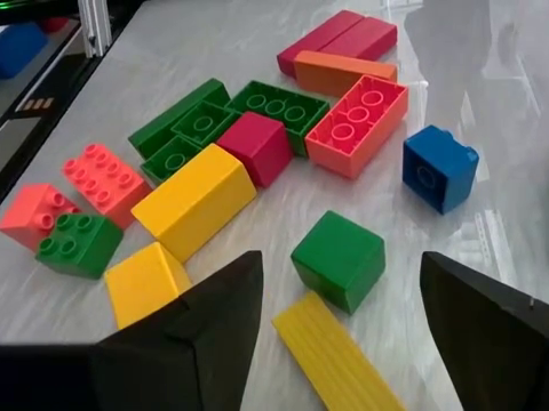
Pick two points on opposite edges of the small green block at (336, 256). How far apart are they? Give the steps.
Actual size ≈ 3.9 cm
Edge pixels: (306, 235), (374, 283)
Size in the image = √((374 - 306)² + (283 - 235)²) = 83 px
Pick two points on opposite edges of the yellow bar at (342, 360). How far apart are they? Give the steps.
Actual size ≈ 2.4 cm
Edge pixels: (311, 384), (360, 348)
Size in the image = √((360 - 311)² + (384 - 348)²) = 61 px
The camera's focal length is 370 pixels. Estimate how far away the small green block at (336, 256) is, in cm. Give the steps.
Depth = focal length × actual size / size in the image = 370 × 3.9 / 83 = 17.4 cm
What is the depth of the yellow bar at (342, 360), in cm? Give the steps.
Depth = focal length × actual size / size in the image = 370 × 2.4 / 61 = 14.6 cm
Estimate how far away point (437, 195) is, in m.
0.188
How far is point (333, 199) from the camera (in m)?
0.216
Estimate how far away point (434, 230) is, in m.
0.192
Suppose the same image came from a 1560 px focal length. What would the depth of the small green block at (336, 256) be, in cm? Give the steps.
Depth = focal length × actual size / size in the image = 1560 × 3.9 / 83 = 73.3 cm
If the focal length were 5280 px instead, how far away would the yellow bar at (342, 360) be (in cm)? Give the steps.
Depth = focal length × actual size / size in the image = 5280 × 2.4 / 61 = 207.7 cm
